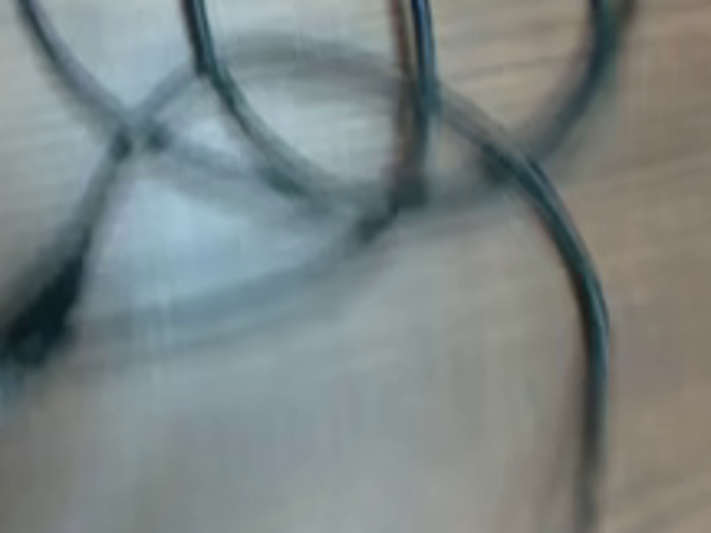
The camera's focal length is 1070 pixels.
What's the camera's distance to pixel (343, 241) in centimeters? Number only.
28.3

From the camera, how far is pixel (347, 106) in centimeters? Number only.
28.4

From where this photo was taken, how far away is pixel (557, 231) in centimeters? Number only.
29.8

What distance is pixel (360, 419) from the camera at in centimeters? Number only.
28.4

Guess how far pixel (538, 90) is from the lens. Give it in centimeters. Number only.
29.8

Could you estimate how far pixel (153, 14) is from the camera in centimeters? Number only.
27.0

please estimate depth for pixel (205, 439)
Give it in centimeters. Number only.
27.3

